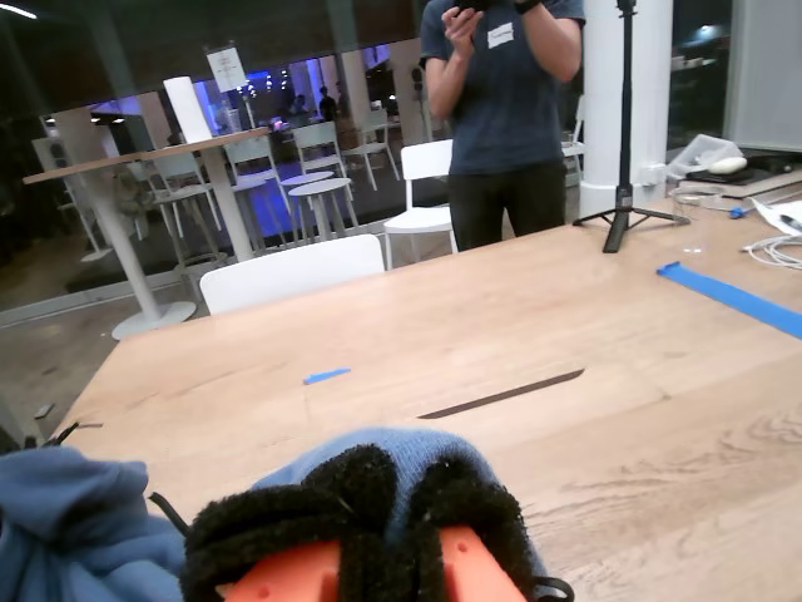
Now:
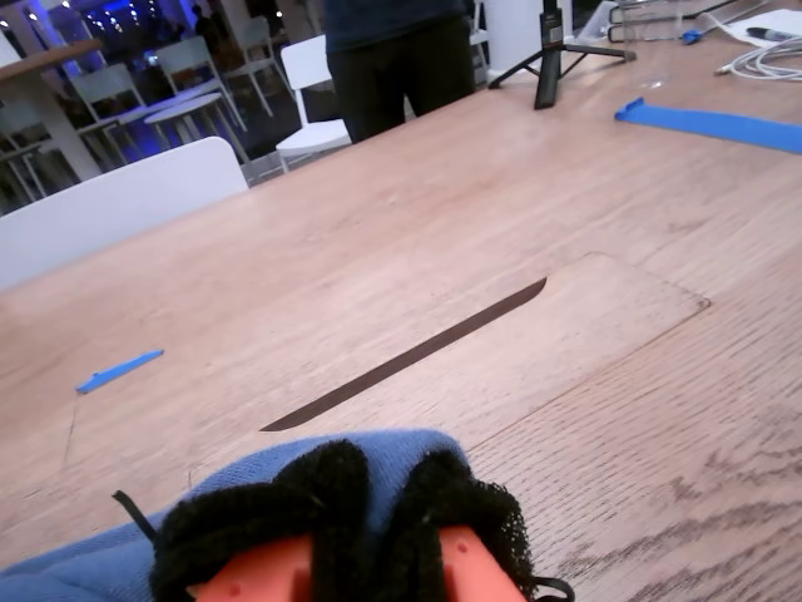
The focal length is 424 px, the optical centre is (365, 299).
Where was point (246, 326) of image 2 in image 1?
[399, 364]
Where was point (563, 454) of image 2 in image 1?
[572, 449]
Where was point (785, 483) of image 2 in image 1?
[671, 474]
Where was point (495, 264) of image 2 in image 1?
[555, 356]
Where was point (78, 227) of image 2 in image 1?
[273, 280]
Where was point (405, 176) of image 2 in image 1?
[501, 285]
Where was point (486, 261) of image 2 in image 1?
[550, 353]
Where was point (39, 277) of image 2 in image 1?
[242, 308]
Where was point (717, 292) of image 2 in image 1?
[676, 393]
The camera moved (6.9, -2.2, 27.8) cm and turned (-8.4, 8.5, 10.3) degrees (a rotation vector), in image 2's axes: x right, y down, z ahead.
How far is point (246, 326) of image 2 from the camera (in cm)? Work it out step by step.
Match in image 1: (399, 364)
Lens distortion: small
Corrected for the turn = (399, 364) rotated by (8.4, -8.5, -10.3) degrees = (342, 300)
Disparity in x = 342 - 246 = 96 px
Pixels from centre = 342 - 365 = -23 px
Depth = (focal length × move right - pixels from centre × move ahead) / disparity = (424 × 6.9 - (-23) × 27.8) / 96 = (2925.6 - (-639.4)) / 96 = 3565 / 96 = 37.1 cm
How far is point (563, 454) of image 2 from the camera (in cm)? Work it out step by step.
Match in image 1: (572, 449)
Lens distortion: small
Corrected for the turn = (572, 449) rotated by (8.4, -8.5, -10.3) degrees = (509, 346)
Disparity in y = 346 - 454 = -108 px
Pixels from centre = 346 - 299 = 47 px
Depth = (focal length × move down - pixels from centre × move ahead) / disparity = (424 × (-2.2) - 47 × 27.8) / (-108) = (-932.8 - 1306.6) / (-108) = -2239.4 / (-108) = 20.7 cm
